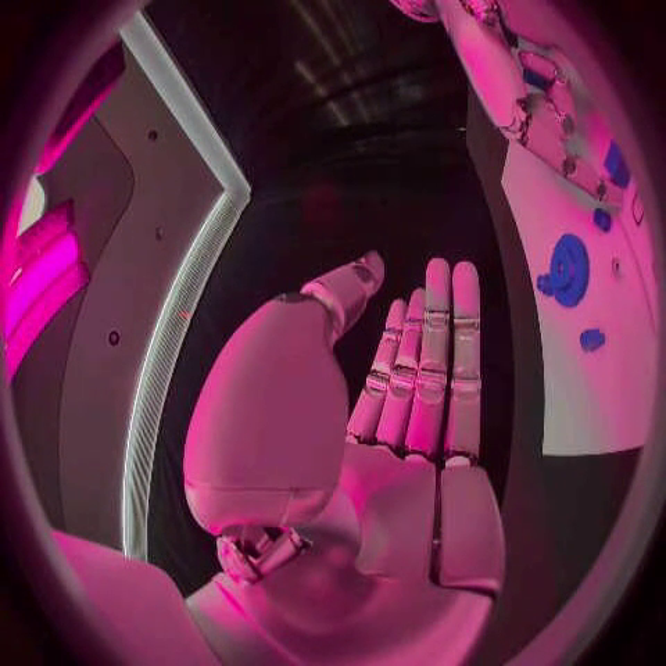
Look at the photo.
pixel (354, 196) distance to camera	0.924 metres
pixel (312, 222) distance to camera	0.963 metres
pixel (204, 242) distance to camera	1.141 metres
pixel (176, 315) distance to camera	0.995 metres
